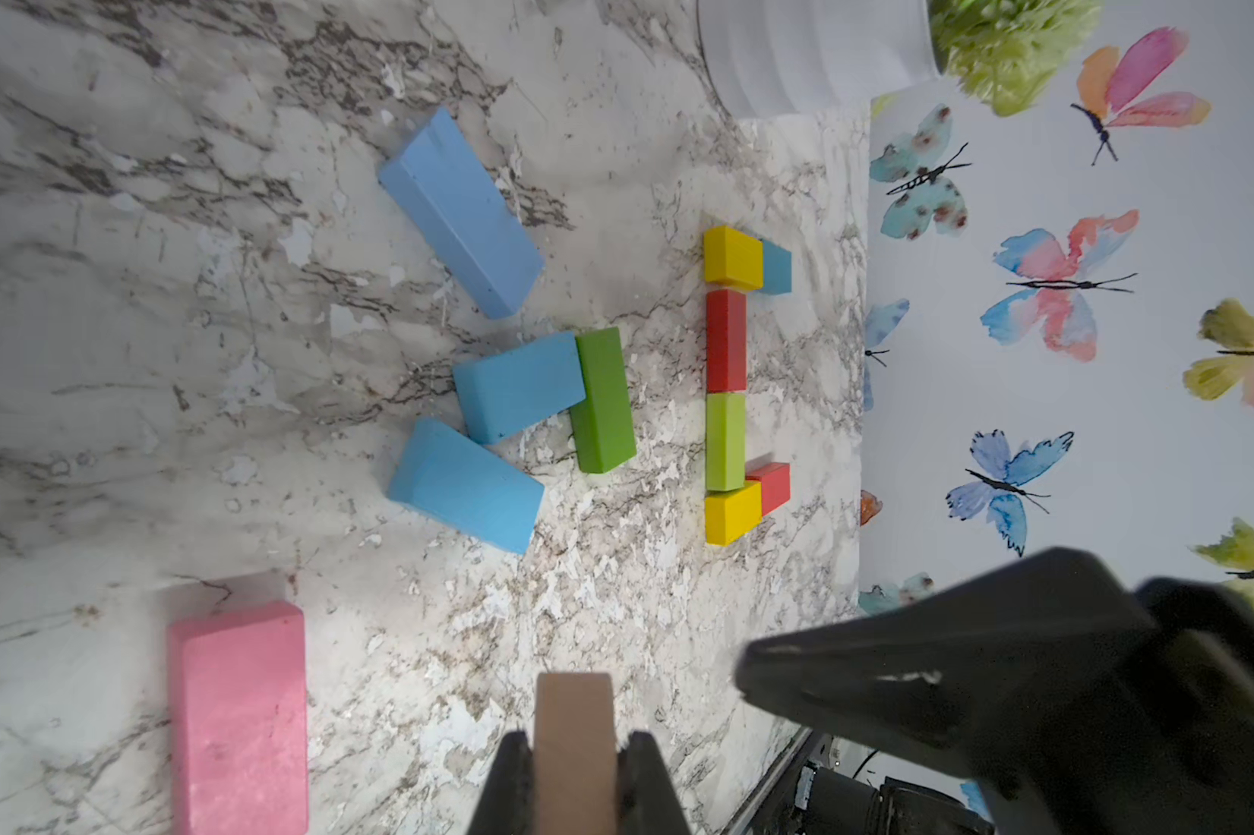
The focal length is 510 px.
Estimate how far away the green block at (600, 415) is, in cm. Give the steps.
Actual size ≈ 6.0 cm
Opposite edges: (588, 333), (609, 470)
Size in pixels = sqrt((609 - 588)^2 + (470 - 333)^2) = 139 px
Distance = focal length * actual size / size in pixels = 510 * 6.0 / 139 = 22.0 cm
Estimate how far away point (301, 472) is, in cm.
15.4
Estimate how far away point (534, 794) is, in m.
0.075
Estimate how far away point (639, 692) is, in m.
0.298
